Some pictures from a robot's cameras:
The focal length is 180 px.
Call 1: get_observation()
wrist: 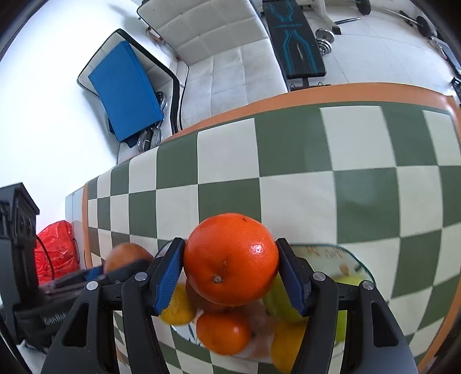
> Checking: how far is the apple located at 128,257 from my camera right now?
136 millimetres.
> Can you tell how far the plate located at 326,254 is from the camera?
137 millimetres.
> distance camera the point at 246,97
535 millimetres.
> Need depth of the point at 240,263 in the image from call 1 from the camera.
86 millimetres.
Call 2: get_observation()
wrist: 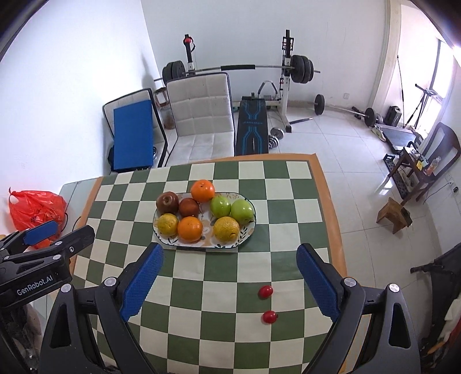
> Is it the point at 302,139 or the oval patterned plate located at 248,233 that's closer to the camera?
The oval patterned plate located at 248,233.
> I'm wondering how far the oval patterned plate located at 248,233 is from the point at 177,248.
188 millimetres.
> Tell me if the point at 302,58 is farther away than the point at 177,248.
Yes.
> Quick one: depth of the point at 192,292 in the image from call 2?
375 millimetres.
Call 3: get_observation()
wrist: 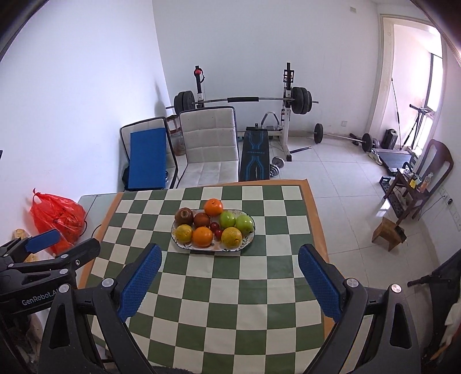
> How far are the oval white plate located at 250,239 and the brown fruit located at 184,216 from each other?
224 millimetres.
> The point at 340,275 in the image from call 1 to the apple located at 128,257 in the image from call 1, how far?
199 millimetres.
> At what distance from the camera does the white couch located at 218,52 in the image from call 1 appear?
599 millimetres.
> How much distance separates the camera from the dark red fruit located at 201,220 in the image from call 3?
563 millimetres.
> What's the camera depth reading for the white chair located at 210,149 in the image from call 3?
1308 millimetres.
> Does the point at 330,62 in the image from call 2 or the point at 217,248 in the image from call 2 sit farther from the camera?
The point at 330,62 in the image from call 2.
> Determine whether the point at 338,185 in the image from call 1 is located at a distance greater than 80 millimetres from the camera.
Yes.
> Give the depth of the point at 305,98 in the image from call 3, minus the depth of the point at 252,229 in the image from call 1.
1451 millimetres.
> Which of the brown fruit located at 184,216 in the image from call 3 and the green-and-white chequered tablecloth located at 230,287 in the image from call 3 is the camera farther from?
The brown fruit.
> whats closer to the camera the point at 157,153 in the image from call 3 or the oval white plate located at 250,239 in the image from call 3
The oval white plate located at 250,239 in the image from call 3.
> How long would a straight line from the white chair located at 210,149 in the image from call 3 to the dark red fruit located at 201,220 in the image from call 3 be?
858 millimetres.
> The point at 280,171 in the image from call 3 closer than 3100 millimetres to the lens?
Yes.
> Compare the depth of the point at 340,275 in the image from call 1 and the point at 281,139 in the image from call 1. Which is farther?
The point at 281,139 in the image from call 1.
